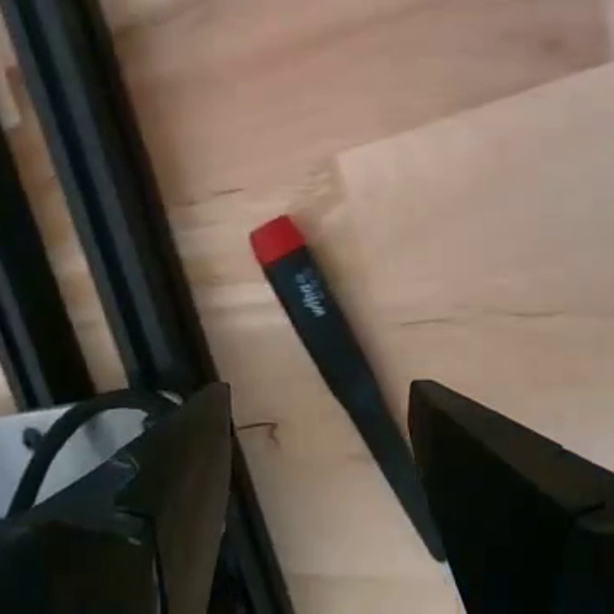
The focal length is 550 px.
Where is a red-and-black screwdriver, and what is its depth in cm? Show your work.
Pixel: (336, 376)
Edge pixels: (267, 222), (442, 559)
Span in pixels = sqrt((442 - 267)^2 + (559 - 222)^2) = 380 px
Physical span ≈ 11.0 cm
Depth = focal length * physical span / span in pixels = 550 * 11.0 / 380 = 15.9 cm
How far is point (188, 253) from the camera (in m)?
0.170
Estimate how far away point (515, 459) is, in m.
0.072
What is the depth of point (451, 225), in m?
0.138
